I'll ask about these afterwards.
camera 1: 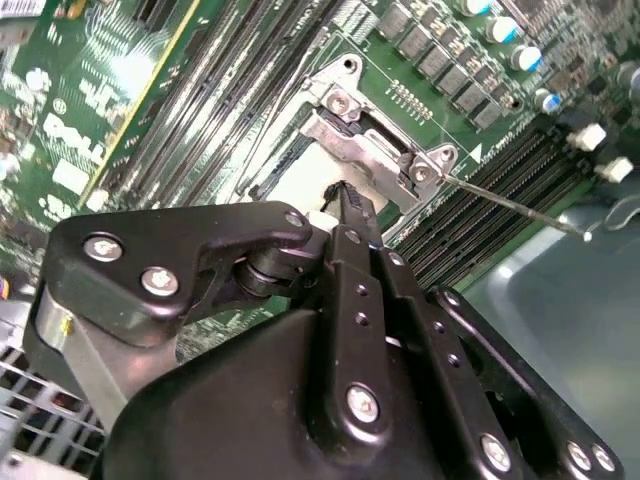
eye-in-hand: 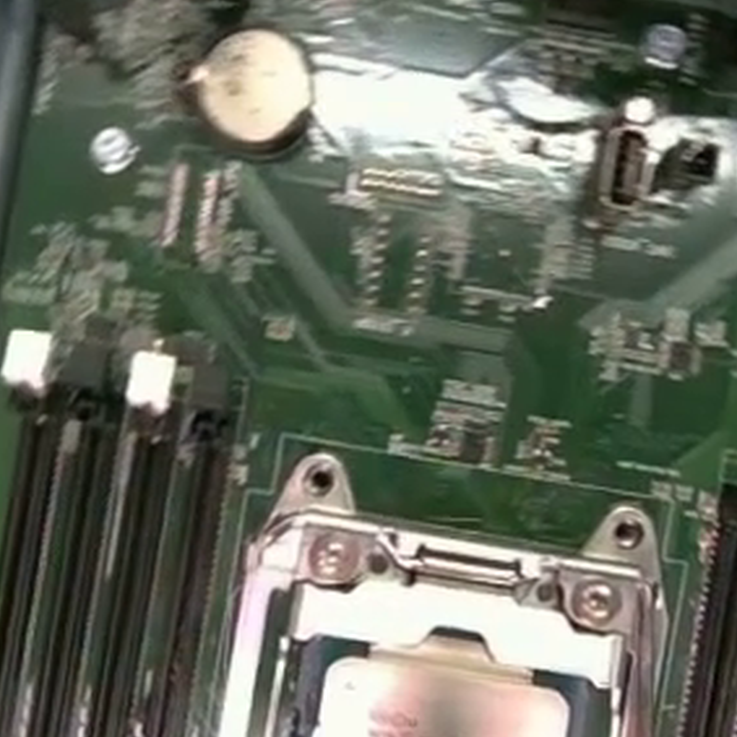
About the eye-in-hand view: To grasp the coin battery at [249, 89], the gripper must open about 2.2 cm.
